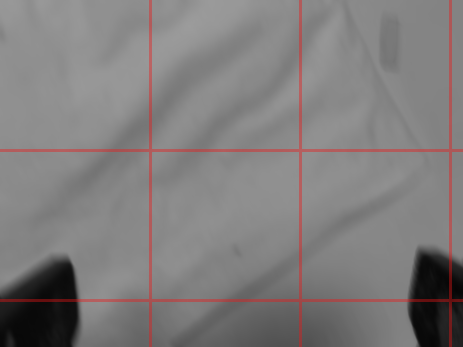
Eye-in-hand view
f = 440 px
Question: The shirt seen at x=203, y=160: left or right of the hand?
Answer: Left.

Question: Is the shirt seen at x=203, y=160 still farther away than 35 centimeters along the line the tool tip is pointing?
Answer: Nope.

